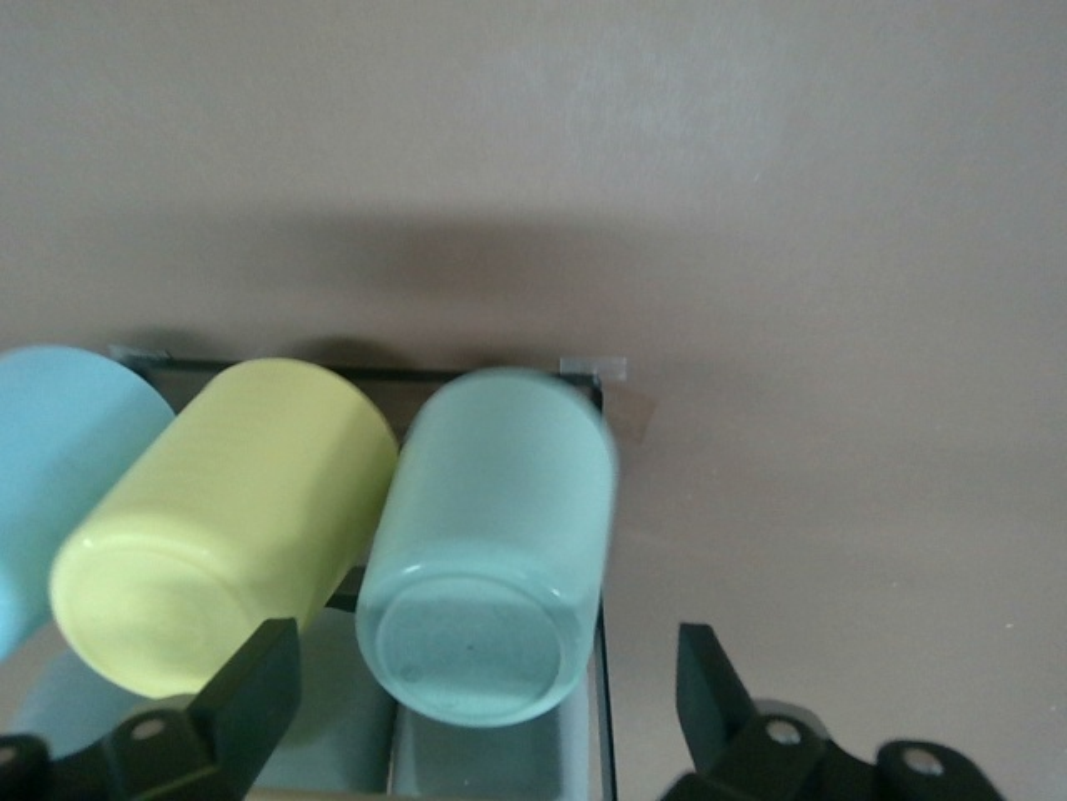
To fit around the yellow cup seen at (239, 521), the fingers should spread 6.1 centimetres.
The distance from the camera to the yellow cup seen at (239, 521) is 15.1 centimetres.
